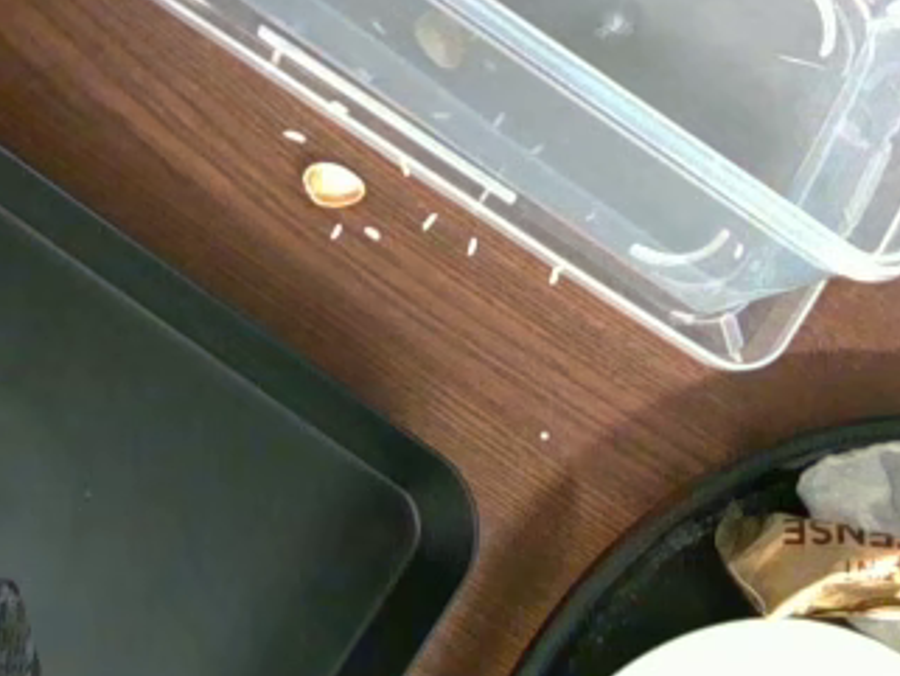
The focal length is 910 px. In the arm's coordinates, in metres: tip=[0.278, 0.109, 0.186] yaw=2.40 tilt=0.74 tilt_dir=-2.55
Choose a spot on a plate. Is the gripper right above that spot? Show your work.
Plate: at (750, 671)
Where the gripper would land: (343, 572)
Offset right in the picture ≈ 0.128 m
Offset up in the picture ≈ -0.030 m
Picture right, in the arm's axes = (cos(yaw), sin(yaw)) = (cos(2.40), sin(2.40)) = (-0.737, 0.675)
Picture up, in the arm's axes = (-sin(yaw), cos(yaw)) = (-0.675, -0.737)
Move = offset right × picture right + offset up × picture up = 0.128 × (-0.737, 0.675) + (-0.030) × (-0.675, -0.737) = (-0.074, 0.109) m
Target = tip + move = (0.278, 0.109) + (-0.074, 0.109) = (0.204, 0.218) m
Distance to move = √((-0.074)² + 0.109²) = 0.132 m
Lined up (within 0.02 m)? 0.132 ≥ 0.02, so no
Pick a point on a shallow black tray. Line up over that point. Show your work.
Shallow black tray: at (657, 593)
Where the gripper would land: (343, 572)
Offset right in the picture ≈ 0.103 m
Offset up in the picture ≈ -0.006 m
Picture right, in the arm's axes = (cos(yaw), sin(yaw)) = (cos(2.40), sin(2.40)) = (-0.737, 0.675)
Picture up, in the arm's axes = (-sin(yaw), cos(yaw)) = (-0.675, -0.737)
Move = offset right × picture right + offset up × picture up = 0.103 × (-0.737, 0.675) + (-0.006) × (-0.675, -0.737) = (-0.072, 0.074) m
Target = tip + move = (0.278, 0.109) + (-0.072, 0.074) = (0.206, 0.183) m
Distance to move = √((-0.072)² + 0.074²) = 0.103 m
Lined up before moving (within 0.02 m)? 0.103 ≥ 0.02, so no
